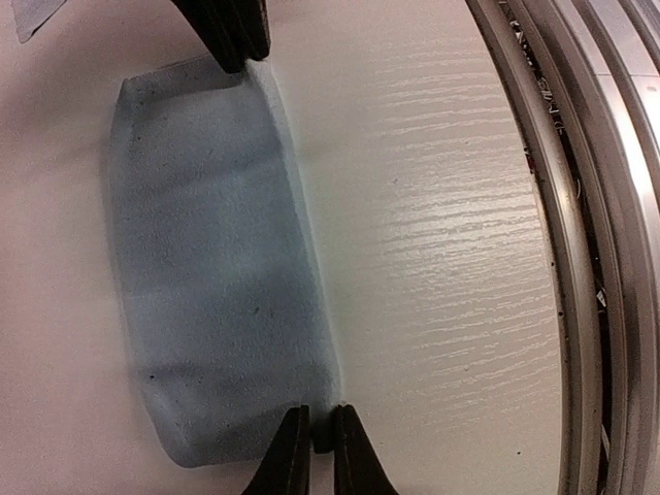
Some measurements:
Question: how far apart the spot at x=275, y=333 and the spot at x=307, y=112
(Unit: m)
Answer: 0.069m

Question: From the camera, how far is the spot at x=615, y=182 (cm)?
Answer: 8.6cm

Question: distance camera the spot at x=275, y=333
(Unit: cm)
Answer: 10.0cm

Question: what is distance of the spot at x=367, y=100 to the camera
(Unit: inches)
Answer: 4.2in

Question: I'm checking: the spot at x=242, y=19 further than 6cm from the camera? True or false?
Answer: true

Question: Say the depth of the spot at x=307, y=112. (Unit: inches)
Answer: 4.2in

